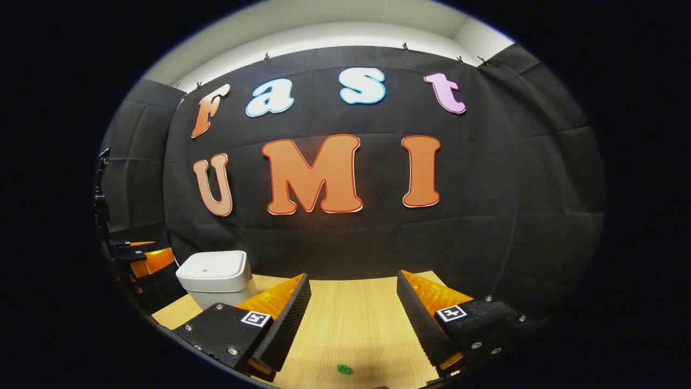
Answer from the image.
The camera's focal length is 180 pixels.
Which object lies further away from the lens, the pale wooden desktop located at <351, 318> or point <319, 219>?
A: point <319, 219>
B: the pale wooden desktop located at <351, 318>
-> A
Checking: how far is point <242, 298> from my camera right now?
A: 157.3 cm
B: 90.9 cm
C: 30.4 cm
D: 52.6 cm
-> C
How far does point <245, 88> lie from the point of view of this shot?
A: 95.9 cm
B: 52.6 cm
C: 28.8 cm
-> B
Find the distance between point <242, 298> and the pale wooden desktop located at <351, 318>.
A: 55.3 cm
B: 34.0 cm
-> B
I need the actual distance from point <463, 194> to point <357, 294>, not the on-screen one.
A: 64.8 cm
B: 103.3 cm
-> A
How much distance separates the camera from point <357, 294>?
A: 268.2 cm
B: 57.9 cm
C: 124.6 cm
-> B
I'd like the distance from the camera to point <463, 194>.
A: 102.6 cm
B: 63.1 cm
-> B
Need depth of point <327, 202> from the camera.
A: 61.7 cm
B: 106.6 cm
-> A
